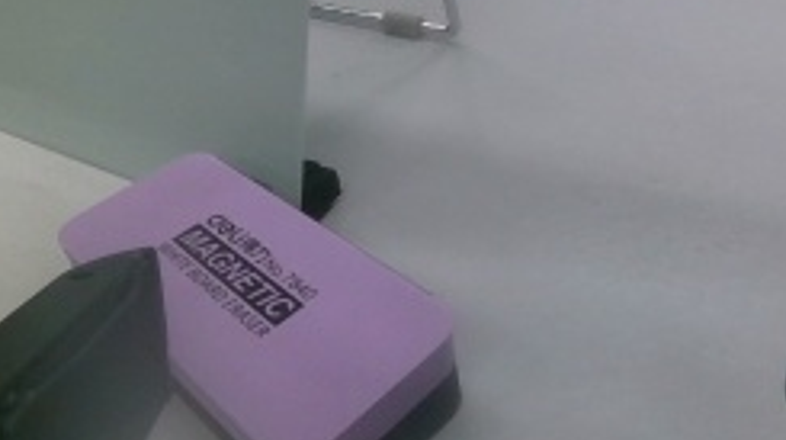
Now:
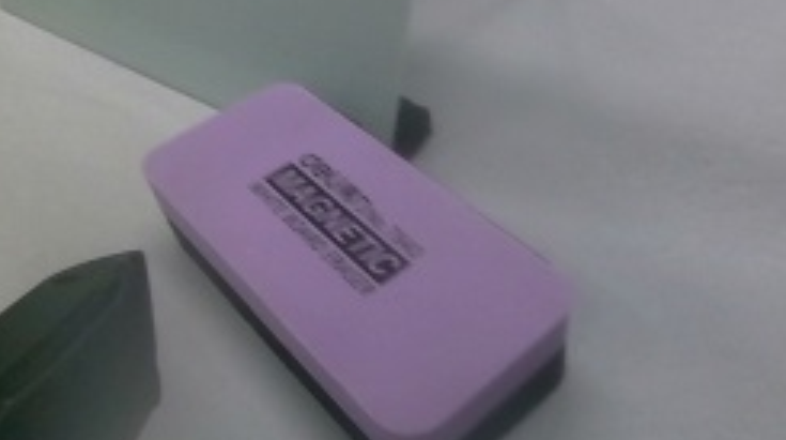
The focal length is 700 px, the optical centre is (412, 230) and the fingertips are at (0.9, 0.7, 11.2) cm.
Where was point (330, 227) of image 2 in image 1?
[231, 278]
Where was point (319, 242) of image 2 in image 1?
[220, 292]
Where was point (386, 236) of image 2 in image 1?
[283, 282]
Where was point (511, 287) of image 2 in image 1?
[396, 318]
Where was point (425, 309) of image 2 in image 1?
[315, 345]
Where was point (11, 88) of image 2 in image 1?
out of view
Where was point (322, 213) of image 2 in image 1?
[224, 266]
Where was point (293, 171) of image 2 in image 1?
[200, 231]
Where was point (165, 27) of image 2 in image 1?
[86, 110]
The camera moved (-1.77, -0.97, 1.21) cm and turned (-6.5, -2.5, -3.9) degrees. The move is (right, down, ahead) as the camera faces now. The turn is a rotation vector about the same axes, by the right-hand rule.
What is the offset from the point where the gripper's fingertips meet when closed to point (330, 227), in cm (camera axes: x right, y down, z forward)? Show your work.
Same point in image 1: (231, 278)
Lens distortion: small
Corrected for the turn = (231, 278) rotated by (6.5, 2.5, 3.9) degrees = (263, 187)
Shift in x = 263 - 330 = -67 px
Pixels from centre = 263 - 412 = -149 px
Depth = (focal length × move right - pixels from centre × move ahead) / shift = (700 × (-1.77) - (-149) × 1.21) / (-67) = (-1239 - (-180.29)) / (-67) = -1058.71 / (-67) = 15.8 cm
Right of the camera = (x - centre x) × depth / focal length = (330 - 412) × 15.8 / 700 = -1.9 cm
Down from the camera = (y - centre y) × depth / focal length = (227 - 230) × 15.8 / 700 = -0.1 cm
Offset = (right, down, depth) - fingertips = (-1.9, -0.1, 15.8) - (0.9, 0.7, 11.2) = (-2.8, -0.8, 4.6) cm
Is that point where the fingertips would close? no
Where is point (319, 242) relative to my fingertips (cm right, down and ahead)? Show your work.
Same point in image 1: (220, 292)
Lens distortion: small
Corrected for the turn = (220, 292) rotated by (6.5, 2.5, 3.9) degrees = (252, 200)
Shift in x = 252 - 319 = -67 px
Pixels from centre = 252 - 412 = -160 px
Depth = (focal length × move right - pixels from centre × move ahead) / shift = (700 × (-1.77) - (-160) × 1.21) / (-67) = (-1239 - (-193.6)) / (-67) = -1045.4 / (-67) = 15.6 cm
Right of the camera = (x - centre x) × depth / focal length = (319 - 412) × 15.6 / 700 = -2.1 cm
Down from the camera = (y - centre y) × depth / focal length = (242 - 230) × 15.6 / 700 = 0.3 cm
Offset = (right, down, depth) - fingertips = (-2.1, 0.3, 15.6) - (0.9, 0.7, 11.2) = (-3.0, -0.4, 4.4) cm
Is that point where the fingertips would close? no
